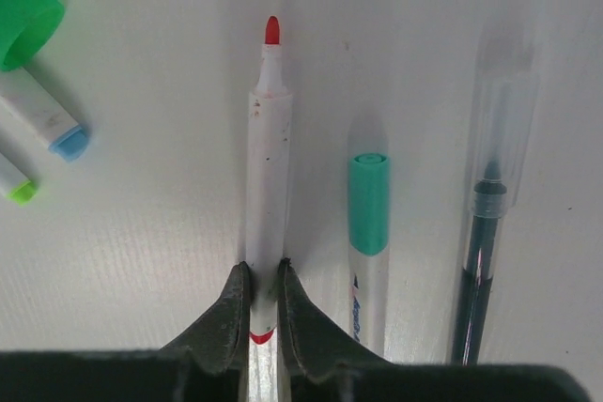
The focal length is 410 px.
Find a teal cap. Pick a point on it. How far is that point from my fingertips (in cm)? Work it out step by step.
Where the fingertips would meet: pixel (265, 271), depth ≈ 14.9 cm
Teal cap: pixel (370, 164), depth ≈ 12.2 cm
Forward = object depth − fingertip depth = 12.2 − 14.9 = -2.7 cm
Right of the fingertips ≈ 3.2 cm
Down from the fingertips ≈ -3.5 cm
Straight-line distance = √(forward² + right² + down²) = √((-2.7)² + 3.2² + (-3.5)²) = 5.5 cm
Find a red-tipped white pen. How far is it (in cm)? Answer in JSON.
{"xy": [270, 96], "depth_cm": 11.4}
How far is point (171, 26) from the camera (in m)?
0.114
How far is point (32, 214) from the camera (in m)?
0.151
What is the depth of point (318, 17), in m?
0.109
